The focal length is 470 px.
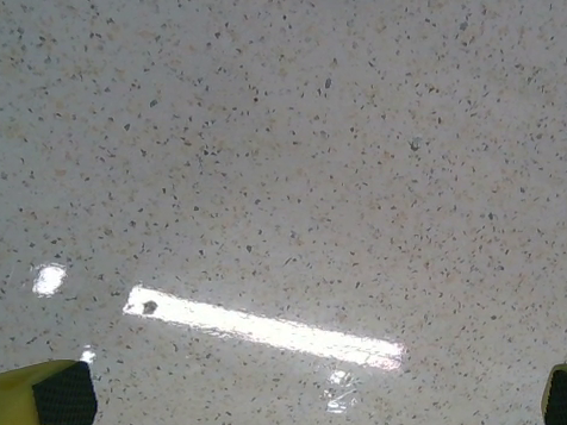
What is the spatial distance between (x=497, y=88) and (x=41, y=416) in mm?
278

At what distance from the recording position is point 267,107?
0.26 m

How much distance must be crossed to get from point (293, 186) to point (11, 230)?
15.5 cm

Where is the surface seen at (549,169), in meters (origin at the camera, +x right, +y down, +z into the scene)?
(0.172, -0.028, 0.289)

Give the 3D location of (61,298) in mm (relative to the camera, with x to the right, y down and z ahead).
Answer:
(-126, 49, 269)

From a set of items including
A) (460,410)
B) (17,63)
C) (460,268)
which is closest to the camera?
(17,63)

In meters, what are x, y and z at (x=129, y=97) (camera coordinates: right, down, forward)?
(-0.080, -0.060, 0.247)

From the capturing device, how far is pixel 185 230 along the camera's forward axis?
0.880 ft

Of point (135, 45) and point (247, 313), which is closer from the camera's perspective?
point (135, 45)

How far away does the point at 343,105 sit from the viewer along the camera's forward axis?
0.26 m

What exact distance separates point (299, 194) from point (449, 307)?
130 mm

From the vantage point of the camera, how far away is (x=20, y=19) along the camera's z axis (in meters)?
0.23

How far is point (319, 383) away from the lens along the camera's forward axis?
0.31m

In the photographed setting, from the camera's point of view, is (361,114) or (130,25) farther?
(361,114)

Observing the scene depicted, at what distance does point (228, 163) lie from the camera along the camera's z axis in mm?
262

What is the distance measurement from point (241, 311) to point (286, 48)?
0.511 feet

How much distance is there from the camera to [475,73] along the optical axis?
267 mm

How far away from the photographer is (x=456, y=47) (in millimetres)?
262

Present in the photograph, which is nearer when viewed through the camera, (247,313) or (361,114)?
(361,114)

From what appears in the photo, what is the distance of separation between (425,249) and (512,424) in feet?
0.55

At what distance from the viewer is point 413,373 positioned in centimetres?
31.4

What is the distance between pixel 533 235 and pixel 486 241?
0.03m

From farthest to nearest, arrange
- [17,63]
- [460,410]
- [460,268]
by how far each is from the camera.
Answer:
[460,410], [460,268], [17,63]
